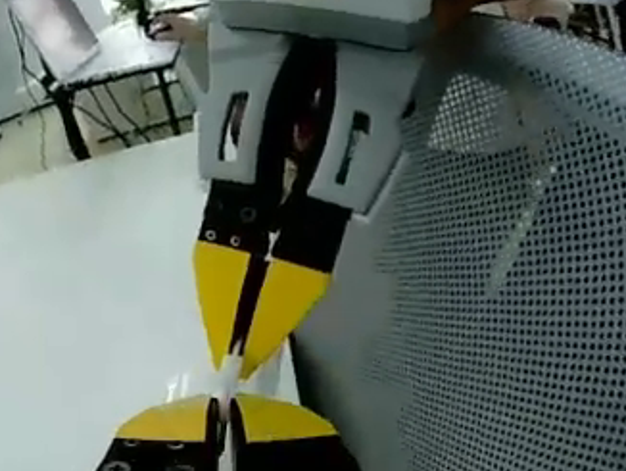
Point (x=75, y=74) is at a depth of 70.2 cm.
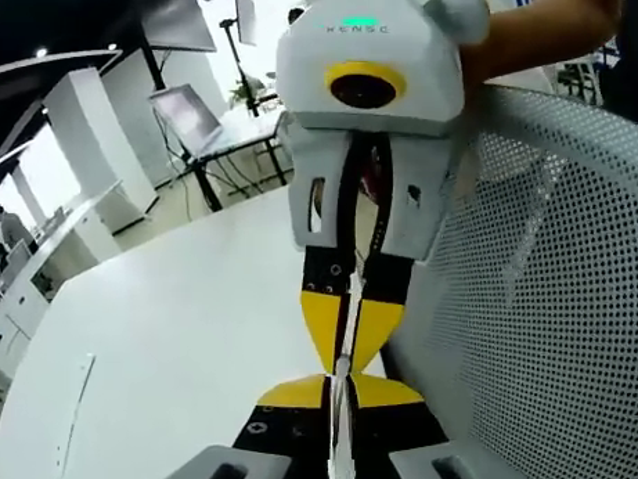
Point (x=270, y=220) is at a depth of 64.7 cm.
